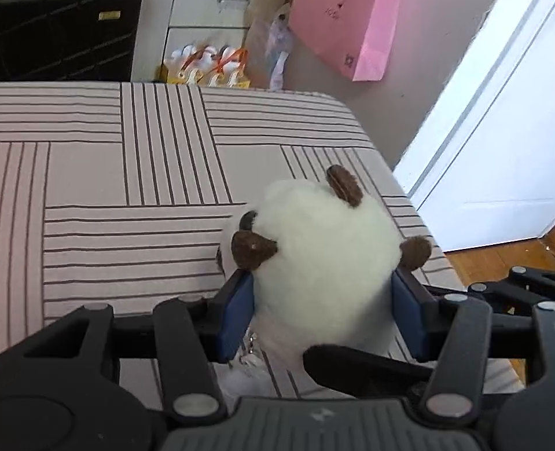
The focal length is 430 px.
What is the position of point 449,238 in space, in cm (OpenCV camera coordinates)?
(49.0, 4.3, 116.8)

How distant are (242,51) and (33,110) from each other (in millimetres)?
960

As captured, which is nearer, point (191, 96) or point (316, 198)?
point (316, 198)

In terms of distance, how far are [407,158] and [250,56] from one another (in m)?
0.578

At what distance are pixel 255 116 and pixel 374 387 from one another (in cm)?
26.7

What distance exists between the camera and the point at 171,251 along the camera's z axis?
247 millimetres

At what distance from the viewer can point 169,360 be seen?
3.01 inches

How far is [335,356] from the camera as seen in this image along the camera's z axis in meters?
0.139

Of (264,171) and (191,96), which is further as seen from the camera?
(191,96)

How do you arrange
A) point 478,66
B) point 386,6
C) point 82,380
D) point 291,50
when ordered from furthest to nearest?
point 291,50 > point 386,6 > point 478,66 > point 82,380

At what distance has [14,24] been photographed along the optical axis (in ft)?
2.070

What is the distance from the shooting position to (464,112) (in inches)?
29.80

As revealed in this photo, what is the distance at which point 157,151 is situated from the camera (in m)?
0.293

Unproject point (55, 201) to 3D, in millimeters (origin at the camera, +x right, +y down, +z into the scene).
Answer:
(-136, -11, 240)

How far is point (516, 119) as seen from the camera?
0.818m

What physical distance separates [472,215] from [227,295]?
3.684ft

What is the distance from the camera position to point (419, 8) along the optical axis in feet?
2.323
